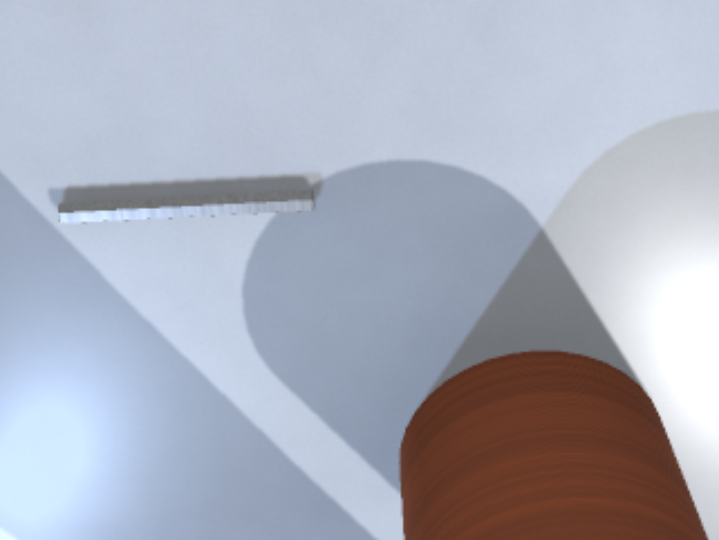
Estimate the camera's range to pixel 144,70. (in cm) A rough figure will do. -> Looks like 26 cm.
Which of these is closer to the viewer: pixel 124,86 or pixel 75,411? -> Pixel 124,86 is nearer.
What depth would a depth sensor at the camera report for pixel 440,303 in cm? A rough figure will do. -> Maybe 30 cm.
